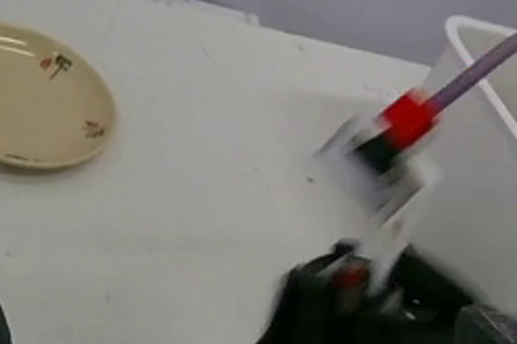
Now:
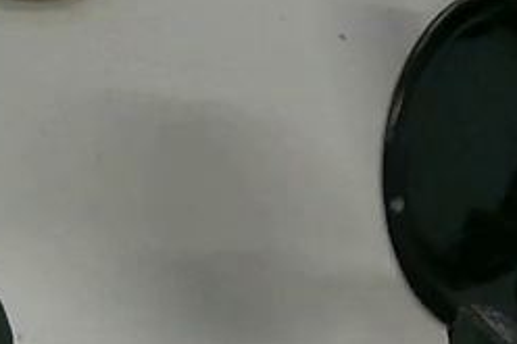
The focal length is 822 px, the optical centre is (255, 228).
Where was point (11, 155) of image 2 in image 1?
[32, 302]
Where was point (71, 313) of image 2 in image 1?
out of view
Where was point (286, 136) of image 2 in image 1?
[269, 267]
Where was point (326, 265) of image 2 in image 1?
out of view
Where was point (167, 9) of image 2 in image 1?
[155, 171]
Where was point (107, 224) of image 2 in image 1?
out of view
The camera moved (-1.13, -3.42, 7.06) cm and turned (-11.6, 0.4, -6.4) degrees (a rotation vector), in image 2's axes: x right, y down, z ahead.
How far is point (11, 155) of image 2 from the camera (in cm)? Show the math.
Match in image 1: (32, 302)
Lens distortion: small
Corrected for the turn = (32, 302) rotated by (11.6, -0.4, 6.4) degrees = (27, 109)
Shift in y = 109 − 155 = -46 px
Pixels from centre = 109 − 228 = -119 px
Depth = (focal length × move down − pixels from centre × move ahead) / shift = (822 × (-3.42) − (-119) × 7.06) / (-46) = (-2811.24 − (-840.14)) / (-46) = -1971.1 / (-46) = 42.9 cm
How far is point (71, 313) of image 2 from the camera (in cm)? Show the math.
Match in image 1: out of view, so can't triangulate
Depth ≈ 41.1 cm
